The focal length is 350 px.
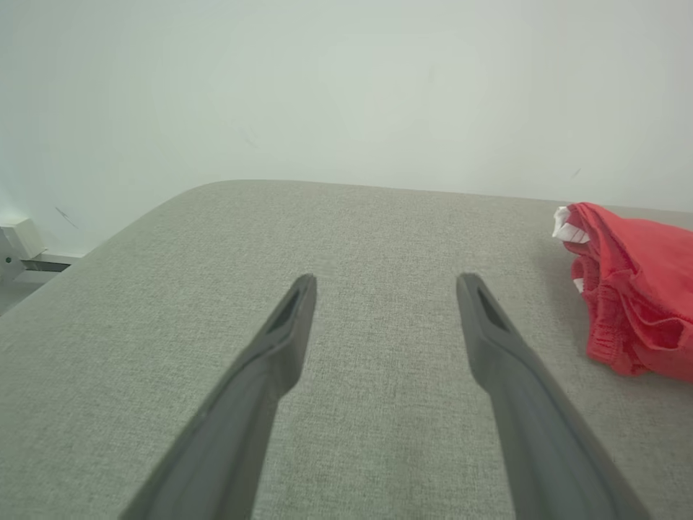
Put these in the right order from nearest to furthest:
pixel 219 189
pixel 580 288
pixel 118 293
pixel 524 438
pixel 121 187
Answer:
pixel 524 438, pixel 580 288, pixel 118 293, pixel 219 189, pixel 121 187

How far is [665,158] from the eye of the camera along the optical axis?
533mm

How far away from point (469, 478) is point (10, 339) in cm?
33.3

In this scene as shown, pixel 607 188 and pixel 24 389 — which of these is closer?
pixel 24 389

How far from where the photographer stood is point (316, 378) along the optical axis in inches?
8.41

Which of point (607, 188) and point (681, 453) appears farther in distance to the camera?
point (607, 188)

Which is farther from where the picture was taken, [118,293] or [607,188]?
[607,188]

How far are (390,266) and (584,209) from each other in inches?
6.13

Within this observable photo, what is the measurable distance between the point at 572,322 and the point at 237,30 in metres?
0.635

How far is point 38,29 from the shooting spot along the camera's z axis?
2.089ft

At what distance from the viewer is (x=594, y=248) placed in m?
0.225

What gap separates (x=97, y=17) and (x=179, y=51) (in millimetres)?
148

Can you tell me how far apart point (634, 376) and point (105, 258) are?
44.7cm

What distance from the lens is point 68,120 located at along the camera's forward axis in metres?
0.711

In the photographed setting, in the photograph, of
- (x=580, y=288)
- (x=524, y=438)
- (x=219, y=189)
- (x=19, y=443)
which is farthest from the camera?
(x=219, y=189)

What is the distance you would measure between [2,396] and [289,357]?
25.3 cm

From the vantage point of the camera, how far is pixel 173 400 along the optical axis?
209mm

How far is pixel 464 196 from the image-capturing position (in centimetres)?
44.5

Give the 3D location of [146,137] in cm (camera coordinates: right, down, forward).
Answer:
(-37.6, -23.2, 69.9)

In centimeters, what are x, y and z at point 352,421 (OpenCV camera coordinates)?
(0.4, 9.1, 19.1)

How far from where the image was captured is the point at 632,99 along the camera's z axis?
0.506 m

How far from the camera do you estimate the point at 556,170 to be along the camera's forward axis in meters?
0.582

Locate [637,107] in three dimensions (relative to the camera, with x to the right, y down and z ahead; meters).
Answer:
(0.467, -0.248, 0.510)
